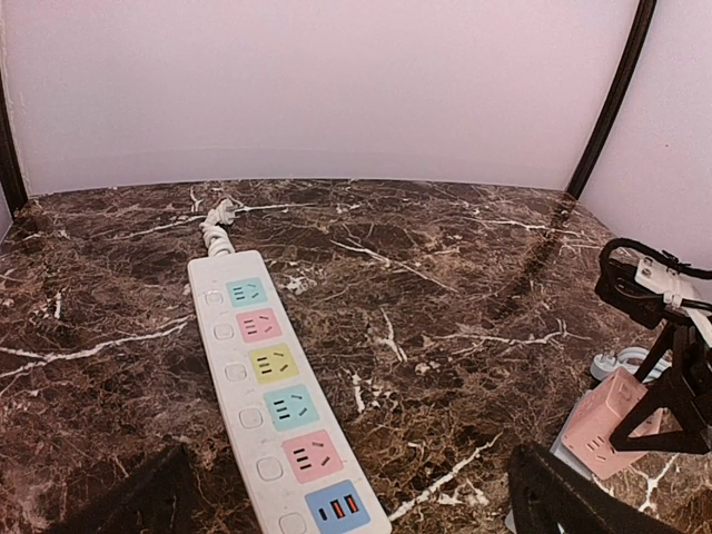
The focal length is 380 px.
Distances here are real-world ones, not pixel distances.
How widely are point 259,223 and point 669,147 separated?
84.0 cm

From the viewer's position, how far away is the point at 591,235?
655 millimetres

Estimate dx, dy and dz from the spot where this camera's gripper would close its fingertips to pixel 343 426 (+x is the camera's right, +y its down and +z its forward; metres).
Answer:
(-0.005, 0.074, 0.200)

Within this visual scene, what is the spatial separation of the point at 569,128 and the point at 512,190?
0.749ft

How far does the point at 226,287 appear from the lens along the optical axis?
34.7 centimetres

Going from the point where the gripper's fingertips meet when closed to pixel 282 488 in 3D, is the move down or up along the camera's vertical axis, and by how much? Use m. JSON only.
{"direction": "down", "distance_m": 0.089}

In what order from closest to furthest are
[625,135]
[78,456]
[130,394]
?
1. [78,456]
2. [130,394]
3. [625,135]

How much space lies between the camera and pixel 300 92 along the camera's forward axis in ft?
1.76

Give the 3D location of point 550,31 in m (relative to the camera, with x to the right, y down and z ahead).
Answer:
(0.388, -0.451, 0.559)

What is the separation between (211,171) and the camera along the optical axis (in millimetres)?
576

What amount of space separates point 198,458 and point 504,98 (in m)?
0.73

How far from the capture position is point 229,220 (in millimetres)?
470

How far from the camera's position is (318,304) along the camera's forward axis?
0.39 m

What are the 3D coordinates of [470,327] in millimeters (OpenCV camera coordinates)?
(137, 66, 406)

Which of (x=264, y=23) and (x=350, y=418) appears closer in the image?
(x=350, y=418)

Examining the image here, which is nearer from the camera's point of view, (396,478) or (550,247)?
(396,478)

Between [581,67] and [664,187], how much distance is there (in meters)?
0.32

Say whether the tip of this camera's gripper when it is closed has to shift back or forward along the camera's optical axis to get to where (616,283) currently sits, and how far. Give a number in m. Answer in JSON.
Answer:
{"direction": "forward", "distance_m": 0.114}

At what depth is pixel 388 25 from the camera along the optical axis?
19.67 inches

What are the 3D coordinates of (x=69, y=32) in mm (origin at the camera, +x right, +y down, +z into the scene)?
(-383, -325, 359)

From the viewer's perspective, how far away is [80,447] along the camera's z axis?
22.5cm

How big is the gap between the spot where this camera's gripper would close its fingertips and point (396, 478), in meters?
0.20

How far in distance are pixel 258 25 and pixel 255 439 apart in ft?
1.67

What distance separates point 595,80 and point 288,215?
0.74 metres

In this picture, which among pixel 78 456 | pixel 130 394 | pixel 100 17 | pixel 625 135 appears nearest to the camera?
pixel 78 456

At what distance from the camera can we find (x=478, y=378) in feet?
1.16

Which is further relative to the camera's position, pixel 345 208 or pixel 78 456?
pixel 345 208
